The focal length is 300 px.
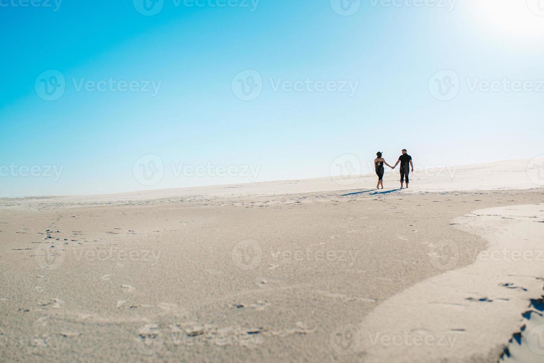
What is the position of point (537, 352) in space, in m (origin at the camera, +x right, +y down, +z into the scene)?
(1.47, 0.94, 1.68)

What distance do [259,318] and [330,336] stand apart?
48 centimetres

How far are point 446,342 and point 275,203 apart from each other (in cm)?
749

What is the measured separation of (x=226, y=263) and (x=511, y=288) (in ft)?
7.96

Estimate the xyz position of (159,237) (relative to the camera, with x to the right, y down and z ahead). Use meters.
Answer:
(-1.73, 0.85, 4.66)

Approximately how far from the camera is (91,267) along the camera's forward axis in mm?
3230

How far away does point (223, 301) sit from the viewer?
229 cm

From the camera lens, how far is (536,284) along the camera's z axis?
92.1 inches

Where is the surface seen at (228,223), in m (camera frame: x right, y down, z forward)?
(-0.80, 0.78, 5.64)

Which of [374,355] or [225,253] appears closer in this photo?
[374,355]

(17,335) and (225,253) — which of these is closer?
(17,335)

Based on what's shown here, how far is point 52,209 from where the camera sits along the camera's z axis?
469 inches

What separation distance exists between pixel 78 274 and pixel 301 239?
2525 mm

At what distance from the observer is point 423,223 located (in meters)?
4.68

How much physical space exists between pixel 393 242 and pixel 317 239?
3.03 feet

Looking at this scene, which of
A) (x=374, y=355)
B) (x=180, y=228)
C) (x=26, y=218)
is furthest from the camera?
(x=26, y=218)

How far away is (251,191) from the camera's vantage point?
58.0 ft

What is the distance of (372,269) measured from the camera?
9.10 ft

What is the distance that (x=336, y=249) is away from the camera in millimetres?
3459

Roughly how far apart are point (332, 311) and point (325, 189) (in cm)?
1413

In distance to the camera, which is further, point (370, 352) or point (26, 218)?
point (26, 218)

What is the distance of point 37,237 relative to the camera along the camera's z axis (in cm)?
505

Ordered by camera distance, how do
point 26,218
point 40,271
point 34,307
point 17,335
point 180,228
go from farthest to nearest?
point 26,218 → point 180,228 → point 40,271 → point 34,307 → point 17,335
